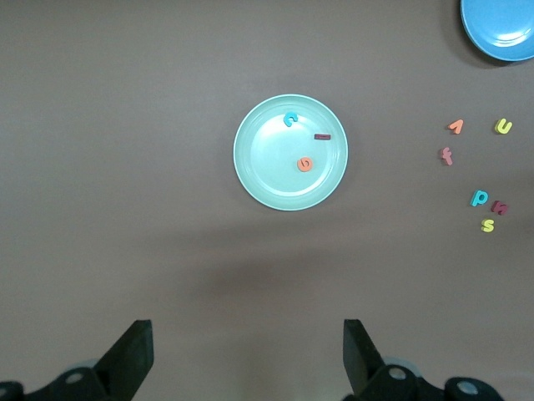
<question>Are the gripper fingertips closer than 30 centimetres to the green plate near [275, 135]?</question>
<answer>No</answer>
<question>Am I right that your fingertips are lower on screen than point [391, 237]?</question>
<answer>Yes</answer>
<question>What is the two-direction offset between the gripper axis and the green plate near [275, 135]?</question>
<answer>2.0 centimetres to the right, 14.6 centimetres up</answer>
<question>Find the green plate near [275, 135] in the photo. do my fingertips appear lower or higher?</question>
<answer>Lower</answer>
